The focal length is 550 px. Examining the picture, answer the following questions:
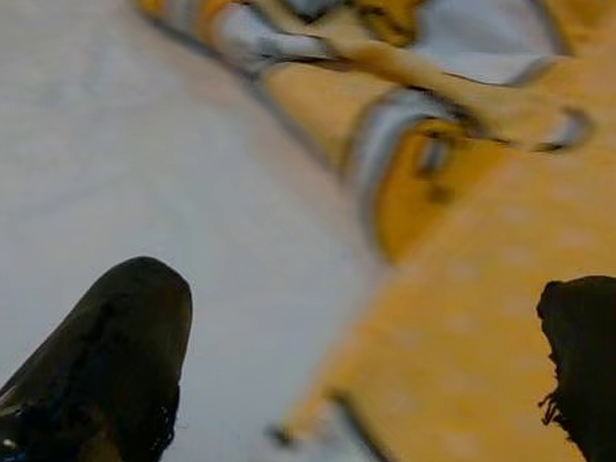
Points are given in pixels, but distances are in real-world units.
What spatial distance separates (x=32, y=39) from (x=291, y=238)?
1.202 feet

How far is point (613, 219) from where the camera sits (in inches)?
9.55

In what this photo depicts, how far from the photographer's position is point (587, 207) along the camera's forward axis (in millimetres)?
251

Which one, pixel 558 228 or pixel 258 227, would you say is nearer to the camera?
pixel 558 228

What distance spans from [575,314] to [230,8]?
1.176 feet

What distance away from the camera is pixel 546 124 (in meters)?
0.301

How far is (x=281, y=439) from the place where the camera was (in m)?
0.225

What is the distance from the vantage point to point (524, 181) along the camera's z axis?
271 millimetres

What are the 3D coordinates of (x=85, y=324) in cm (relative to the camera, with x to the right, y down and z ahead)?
(-3.0, 1.3, 7.4)

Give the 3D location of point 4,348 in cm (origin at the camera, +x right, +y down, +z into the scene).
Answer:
(-15.4, 6.0, 27.8)

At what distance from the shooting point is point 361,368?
226 millimetres

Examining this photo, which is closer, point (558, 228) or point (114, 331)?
point (114, 331)

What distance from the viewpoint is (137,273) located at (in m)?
0.093

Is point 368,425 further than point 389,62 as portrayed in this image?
No

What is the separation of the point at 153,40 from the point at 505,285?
1.282 ft

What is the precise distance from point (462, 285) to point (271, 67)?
0.203m

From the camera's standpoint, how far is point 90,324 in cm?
7.4

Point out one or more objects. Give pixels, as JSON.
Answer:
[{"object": "blanket", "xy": [528, 300]}]
